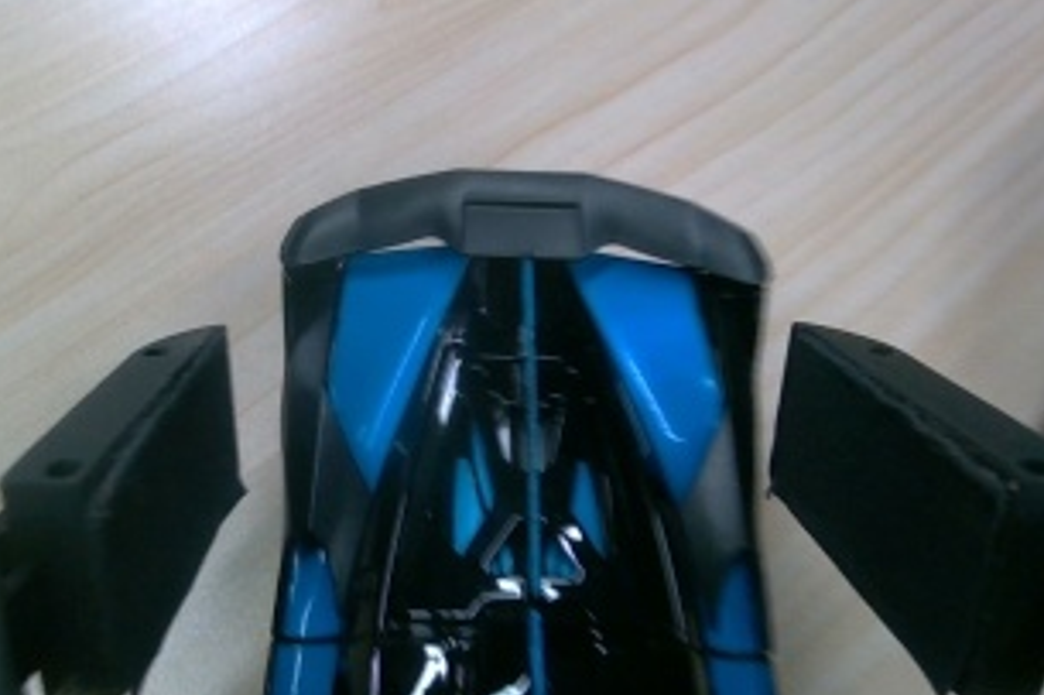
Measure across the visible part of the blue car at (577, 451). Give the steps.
Real size ≈ 5.3 cm
Edges: (285, 451), (754, 451)
Size in the image = 754 - 285 = 469 px
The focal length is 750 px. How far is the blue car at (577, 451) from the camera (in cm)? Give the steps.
Distance from the camera = focal length * real size / size in the image = 750 * 5.3 / 469 = 8.5 cm
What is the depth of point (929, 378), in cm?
7.8
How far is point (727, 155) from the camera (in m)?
0.154
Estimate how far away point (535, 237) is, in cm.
9.0
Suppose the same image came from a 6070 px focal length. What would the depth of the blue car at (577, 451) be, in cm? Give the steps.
Distance from the camera = focal length * real size / size in the image = 6070 * 5.3 / 469 = 68.6 cm
